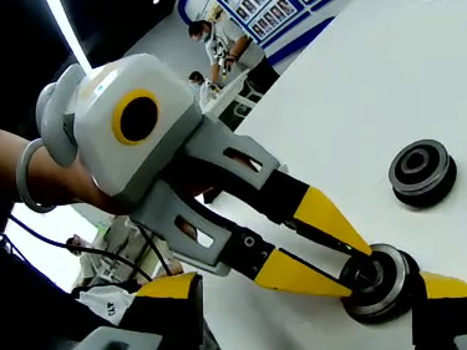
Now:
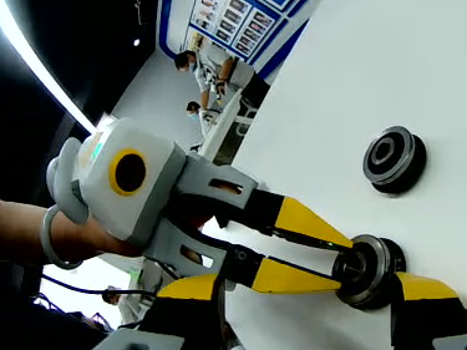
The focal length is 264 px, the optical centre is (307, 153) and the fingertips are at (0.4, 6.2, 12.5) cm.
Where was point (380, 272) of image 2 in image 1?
[398, 286]
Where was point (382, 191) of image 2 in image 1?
[405, 202]
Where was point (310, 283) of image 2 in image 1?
[318, 285]
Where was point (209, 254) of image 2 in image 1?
[209, 232]
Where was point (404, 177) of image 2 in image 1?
[432, 192]
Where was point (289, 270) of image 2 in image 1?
[300, 268]
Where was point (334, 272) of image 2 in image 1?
[342, 277]
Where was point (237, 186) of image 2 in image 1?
[255, 162]
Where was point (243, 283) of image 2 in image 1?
[243, 273]
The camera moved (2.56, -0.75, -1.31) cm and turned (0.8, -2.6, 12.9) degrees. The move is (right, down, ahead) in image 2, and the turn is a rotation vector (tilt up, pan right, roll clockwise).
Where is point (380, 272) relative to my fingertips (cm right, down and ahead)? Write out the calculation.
In image 1: (398, 286)
Lens distortion: too large to triangulate
Estimated depth ≈ 12.0 cm
Right of the camera ≈ 3.7 cm
Down from the camera ≈ 6.0 cm
Offset = (right, down, depth) - fingertips = (3.7, 6.0, 12.0) - (0.4, 6.2, 12.5) = (3.3, -0.2, -0.5) cm
Would closing now pinch that exact spot? maybe
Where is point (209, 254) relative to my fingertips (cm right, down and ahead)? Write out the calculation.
In image 1: (209, 232)
Lens distortion: too large to triangulate
Estimated depth ≈ 14.1 cm
Right of the camera ≈ -5.8 cm
Down from the camera ≈ 6.0 cm
Offset = (right, down, depth) - fingertips = (-5.8, 6.0, 14.1) - (0.4, 6.2, 12.5) = (-6.2, -0.2, 1.6) cm
Would closing now pinch that exact spot? no
